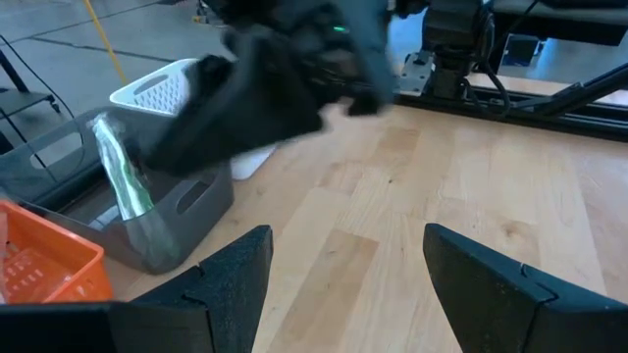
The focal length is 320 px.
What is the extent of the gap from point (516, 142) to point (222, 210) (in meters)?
0.39

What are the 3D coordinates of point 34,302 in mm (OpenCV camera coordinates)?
(-238, 104, 266)

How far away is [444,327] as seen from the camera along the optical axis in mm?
242

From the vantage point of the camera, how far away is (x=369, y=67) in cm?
13.6

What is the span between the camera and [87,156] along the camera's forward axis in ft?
1.21

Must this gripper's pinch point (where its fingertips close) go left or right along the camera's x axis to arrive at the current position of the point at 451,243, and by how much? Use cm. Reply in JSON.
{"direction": "right", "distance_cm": 2.7}

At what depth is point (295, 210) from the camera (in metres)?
0.35

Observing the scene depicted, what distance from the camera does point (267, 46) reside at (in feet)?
0.47

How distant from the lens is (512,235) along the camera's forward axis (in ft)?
1.01

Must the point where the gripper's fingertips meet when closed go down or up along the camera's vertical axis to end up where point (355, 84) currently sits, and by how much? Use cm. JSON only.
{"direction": "up", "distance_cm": 6.4}

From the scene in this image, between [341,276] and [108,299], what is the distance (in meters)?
0.20

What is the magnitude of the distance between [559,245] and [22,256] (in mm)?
510

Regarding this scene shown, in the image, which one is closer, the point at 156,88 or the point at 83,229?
the point at 83,229

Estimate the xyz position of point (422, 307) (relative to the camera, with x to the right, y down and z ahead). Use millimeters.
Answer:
(86, 104, 256)

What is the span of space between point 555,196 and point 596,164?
0.10 metres

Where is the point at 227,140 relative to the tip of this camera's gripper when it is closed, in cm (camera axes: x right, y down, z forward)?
(-5.2, -3.7, 4.1)

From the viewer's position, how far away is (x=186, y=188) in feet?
0.88

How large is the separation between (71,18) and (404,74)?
17.969 ft

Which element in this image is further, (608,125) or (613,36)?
(613,36)

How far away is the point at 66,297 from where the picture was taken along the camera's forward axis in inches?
8.82

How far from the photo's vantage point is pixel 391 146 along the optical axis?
1.407ft

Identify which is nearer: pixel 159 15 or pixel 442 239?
pixel 442 239

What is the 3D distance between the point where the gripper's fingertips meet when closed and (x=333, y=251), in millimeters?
199

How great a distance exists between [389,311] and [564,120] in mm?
382

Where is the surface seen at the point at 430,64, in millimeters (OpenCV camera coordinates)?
(204, -208, 568)

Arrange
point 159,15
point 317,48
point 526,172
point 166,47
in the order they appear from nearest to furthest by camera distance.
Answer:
1. point 317,48
2. point 526,172
3. point 166,47
4. point 159,15

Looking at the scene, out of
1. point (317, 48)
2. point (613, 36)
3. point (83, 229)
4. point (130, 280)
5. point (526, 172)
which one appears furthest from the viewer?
point (613, 36)
